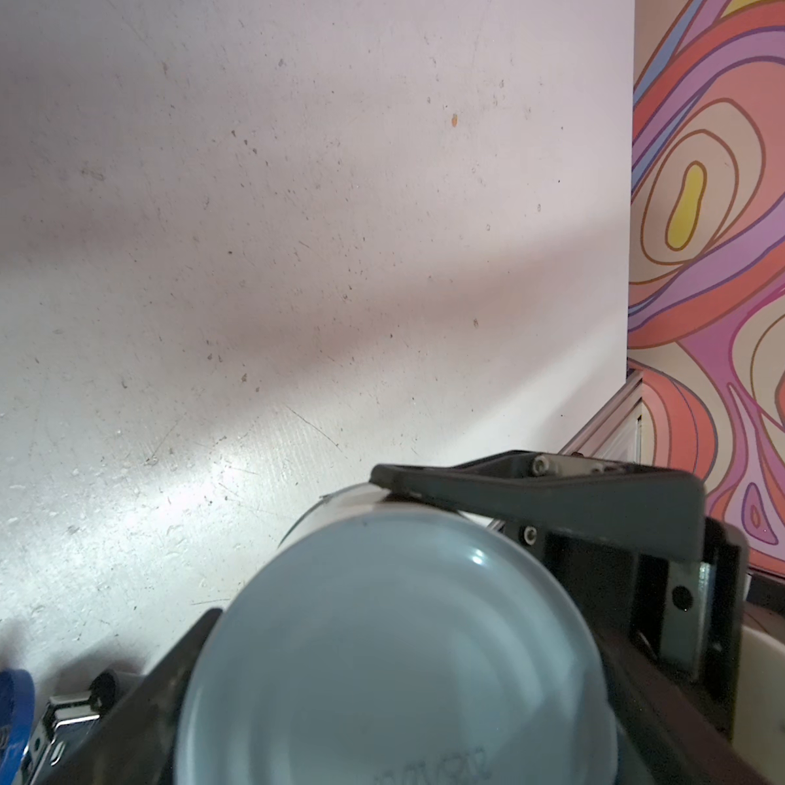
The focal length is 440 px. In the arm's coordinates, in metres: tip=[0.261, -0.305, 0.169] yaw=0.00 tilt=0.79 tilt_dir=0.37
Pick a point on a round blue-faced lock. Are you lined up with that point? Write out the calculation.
Round blue-faced lock: at (0, 729)
Going straight down, the gripper lands at: (396, 638)
Error right in the image: about -0.068 m
Error up in the image: about -0.077 m
Image right, in the arm's axes = (cos(yaw), sin(yaw)) = (cos(0.00), sin(0.00)) = (1.000, 0.000)
Image up, in the arm's axes = (-sin(yaw), cos(yaw)) = (0.000, 1.000)
Move = error right * image right + error up * image up = -0.068 * (1.000, 0.000) + (-0.077) * (0.000, 1.000) = (-0.068, -0.077) m
New position = tip + move = (0.261, -0.305) + (-0.068, -0.077) = (0.193, -0.382) m
Length of the move = sqrt((-0.068)^2 + (-0.077)^2) = 0.103 m
Lined up (within 0.02 m)? 0.103 >= 0.02, so no
